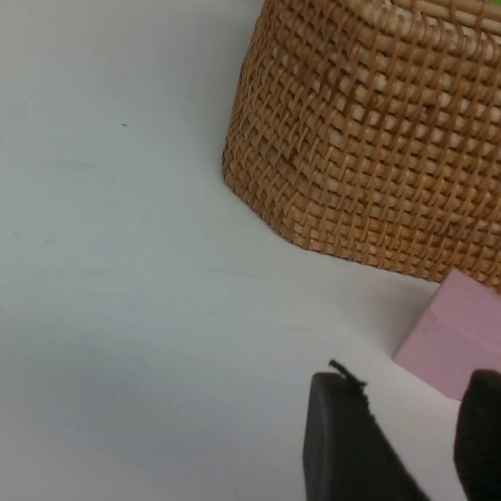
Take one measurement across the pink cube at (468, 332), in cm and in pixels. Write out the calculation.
True size ≈ 4.6 cm
Edges: (433, 386), (494, 292)
Apparent size = √((494 − 433)² + (386 − 292)²) = 112 px
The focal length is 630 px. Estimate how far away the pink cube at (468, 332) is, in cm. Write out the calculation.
Depth = focal length × true size / apparent size = 630 × 4.6 / 112 = 25.9 cm
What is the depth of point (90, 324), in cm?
25.5
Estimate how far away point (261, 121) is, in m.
0.305
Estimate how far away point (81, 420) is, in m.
0.224
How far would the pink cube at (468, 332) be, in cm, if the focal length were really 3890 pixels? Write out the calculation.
Depth = focal length × true size / apparent size = 3890 × 4.6 / 112 = 159.8 cm
